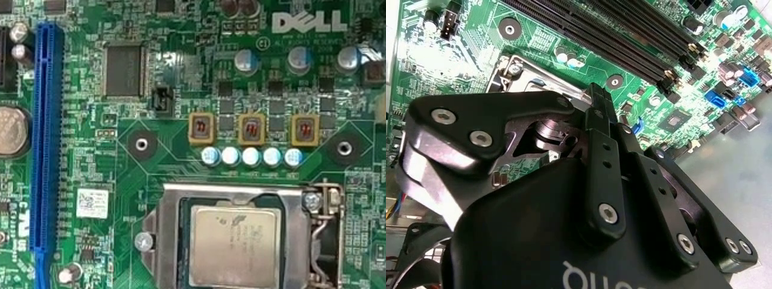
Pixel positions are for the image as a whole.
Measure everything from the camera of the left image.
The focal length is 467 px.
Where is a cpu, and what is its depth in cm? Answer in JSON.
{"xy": [236, 247], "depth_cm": 17.0}
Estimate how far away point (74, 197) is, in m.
0.190
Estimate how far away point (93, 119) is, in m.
0.189
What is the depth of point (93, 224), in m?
0.188
